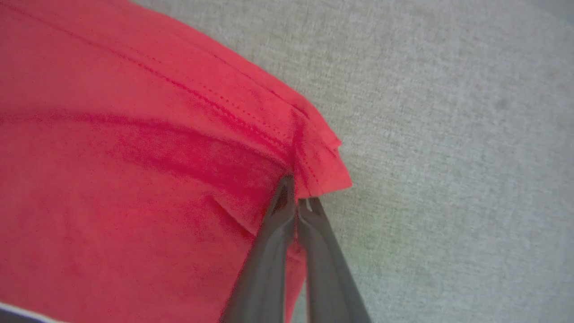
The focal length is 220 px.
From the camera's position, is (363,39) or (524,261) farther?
(524,261)

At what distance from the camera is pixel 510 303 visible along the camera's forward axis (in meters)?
0.120

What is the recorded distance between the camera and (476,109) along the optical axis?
0.339 ft

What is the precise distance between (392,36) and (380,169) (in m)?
0.060

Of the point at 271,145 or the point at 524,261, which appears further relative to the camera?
the point at 524,261

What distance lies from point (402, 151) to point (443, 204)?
0.034m

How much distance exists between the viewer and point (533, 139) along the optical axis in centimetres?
10.8

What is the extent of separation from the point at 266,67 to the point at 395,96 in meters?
0.059

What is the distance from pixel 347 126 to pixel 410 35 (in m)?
0.050

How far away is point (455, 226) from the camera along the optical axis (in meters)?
0.108

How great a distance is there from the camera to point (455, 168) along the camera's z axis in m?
0.105

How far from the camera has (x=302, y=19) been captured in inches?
3.64

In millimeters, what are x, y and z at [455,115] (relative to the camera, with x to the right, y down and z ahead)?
(79, -21, 102)

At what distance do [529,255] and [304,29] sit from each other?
0.554 ft

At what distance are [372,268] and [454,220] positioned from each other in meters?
0.047

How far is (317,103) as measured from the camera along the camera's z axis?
3.76 inches

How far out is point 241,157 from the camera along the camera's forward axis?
3.88 inches

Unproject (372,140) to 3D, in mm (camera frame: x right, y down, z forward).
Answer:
(38, -9, 99)

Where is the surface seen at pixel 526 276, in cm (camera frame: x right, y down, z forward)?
(13.6, 6.5, 11.8)

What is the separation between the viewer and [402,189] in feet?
0.338
